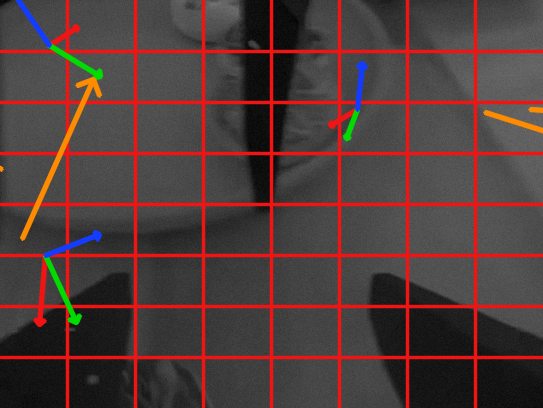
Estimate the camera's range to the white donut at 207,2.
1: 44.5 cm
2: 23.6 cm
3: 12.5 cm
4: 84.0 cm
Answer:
2
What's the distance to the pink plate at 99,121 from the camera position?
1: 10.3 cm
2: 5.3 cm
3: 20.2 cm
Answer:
3
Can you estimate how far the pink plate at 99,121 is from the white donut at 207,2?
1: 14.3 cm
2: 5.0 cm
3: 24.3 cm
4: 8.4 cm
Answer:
4
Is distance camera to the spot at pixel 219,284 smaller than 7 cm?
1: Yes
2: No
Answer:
2
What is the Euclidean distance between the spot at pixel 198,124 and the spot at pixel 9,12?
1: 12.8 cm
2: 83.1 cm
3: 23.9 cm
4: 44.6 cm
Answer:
1
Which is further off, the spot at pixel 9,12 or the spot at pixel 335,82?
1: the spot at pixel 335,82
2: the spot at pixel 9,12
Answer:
2
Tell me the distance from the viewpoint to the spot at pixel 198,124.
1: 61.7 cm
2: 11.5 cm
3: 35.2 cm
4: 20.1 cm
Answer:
4
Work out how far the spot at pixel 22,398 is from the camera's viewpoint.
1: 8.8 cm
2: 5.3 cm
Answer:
2
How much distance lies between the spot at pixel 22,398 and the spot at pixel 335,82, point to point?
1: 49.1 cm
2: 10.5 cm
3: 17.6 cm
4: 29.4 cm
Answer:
3
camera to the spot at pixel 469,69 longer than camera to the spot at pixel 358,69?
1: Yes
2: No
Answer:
1
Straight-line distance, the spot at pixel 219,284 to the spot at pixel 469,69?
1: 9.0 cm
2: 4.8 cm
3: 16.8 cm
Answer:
3
